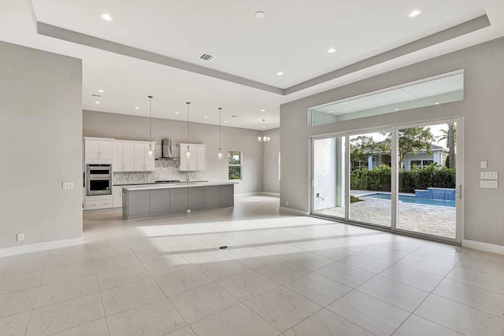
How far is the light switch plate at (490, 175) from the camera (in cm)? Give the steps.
Opposite edges: (479, 175), (498, 175)
Real size ~ 29.2 cm
Size in the image = 498 - 479 = 19 px
Focal length ~ 240 px
Depth = focal length * real size / size in the image = 240 * 29.2 / 19 = 368.8 cm
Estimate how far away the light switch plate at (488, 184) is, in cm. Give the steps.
Opposite edges: (479, 184), (498, 184)
Real size ~ 28.9 cm
Size in the image = 498 - 479 = 19 px
Depth = focal length * real size / size in the image = 240 * 28.9 / 19 = 365.1 cm
